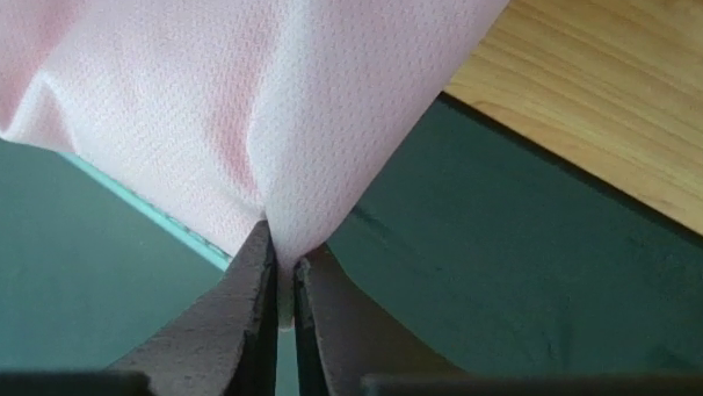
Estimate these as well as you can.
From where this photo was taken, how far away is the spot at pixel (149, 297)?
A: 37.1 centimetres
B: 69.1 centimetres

A

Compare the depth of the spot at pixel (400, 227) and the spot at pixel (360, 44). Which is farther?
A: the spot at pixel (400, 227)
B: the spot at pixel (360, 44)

A

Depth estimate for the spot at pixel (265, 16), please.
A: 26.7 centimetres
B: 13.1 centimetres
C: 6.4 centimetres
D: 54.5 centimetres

B

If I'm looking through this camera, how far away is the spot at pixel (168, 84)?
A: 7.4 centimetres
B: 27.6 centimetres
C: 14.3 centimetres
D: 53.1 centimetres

C

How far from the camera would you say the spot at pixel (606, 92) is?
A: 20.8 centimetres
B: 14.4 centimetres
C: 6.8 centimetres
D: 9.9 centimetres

A

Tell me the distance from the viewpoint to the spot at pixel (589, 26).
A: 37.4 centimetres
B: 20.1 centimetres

B

